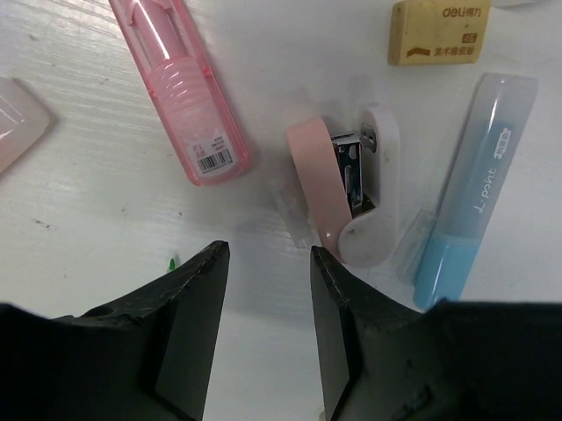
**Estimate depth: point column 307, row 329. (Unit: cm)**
19.5 cm, roughly.

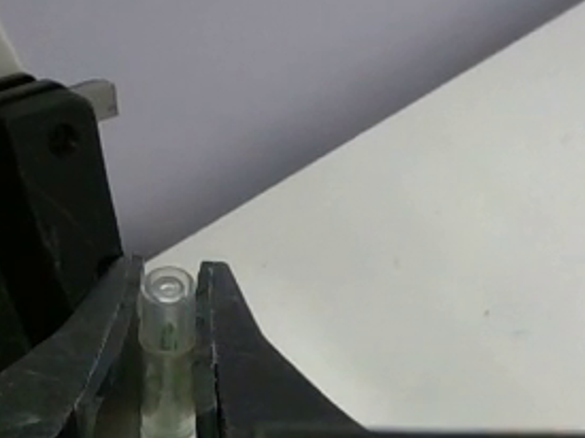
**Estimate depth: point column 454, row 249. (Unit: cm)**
60.9 cm, roughly.

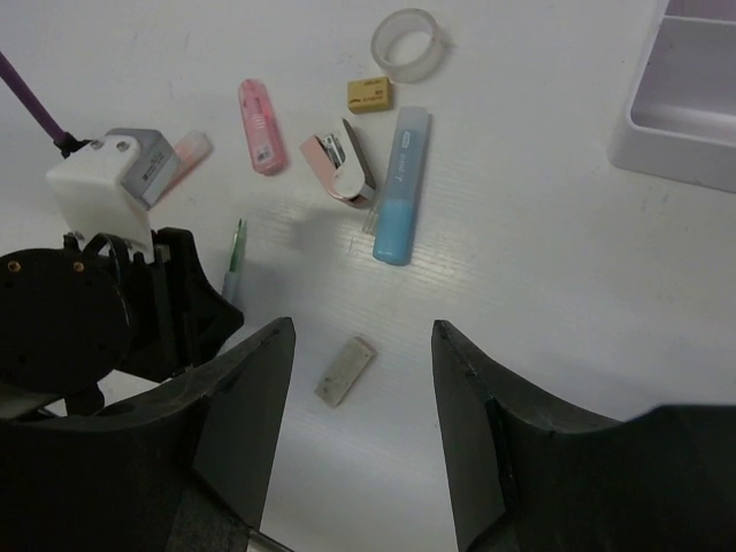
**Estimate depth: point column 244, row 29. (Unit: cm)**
40.0 cm, roughly.

